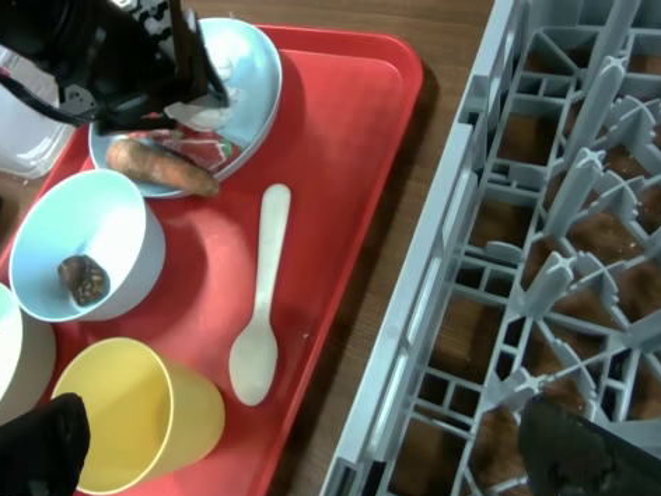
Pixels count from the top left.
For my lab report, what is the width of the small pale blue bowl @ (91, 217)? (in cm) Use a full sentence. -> The small pale blue bowl @ (91, 217) is approximately 11 cm in width.
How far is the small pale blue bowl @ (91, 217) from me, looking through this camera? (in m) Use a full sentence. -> The z-distance from the camera to the small pale blue bowl @ (91, 217) is 0.37 m.
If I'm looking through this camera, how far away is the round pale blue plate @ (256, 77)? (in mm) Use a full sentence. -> The round pale blue plate @ (256, 77) has a depth from the camera of 391 mm.
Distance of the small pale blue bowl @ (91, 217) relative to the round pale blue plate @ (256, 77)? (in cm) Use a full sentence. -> The distance from the round pale blue plate @ (256, 77) to the small pale blue bowl @ (91, 217) is 18 cm.
